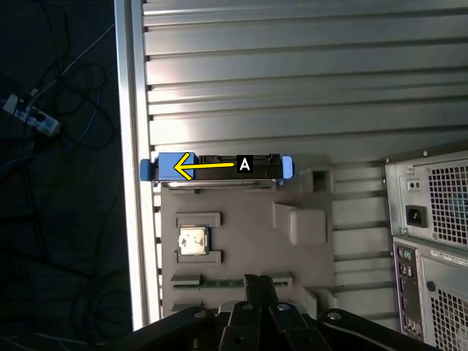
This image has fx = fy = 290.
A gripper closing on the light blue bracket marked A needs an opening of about 2.8 centimetres.
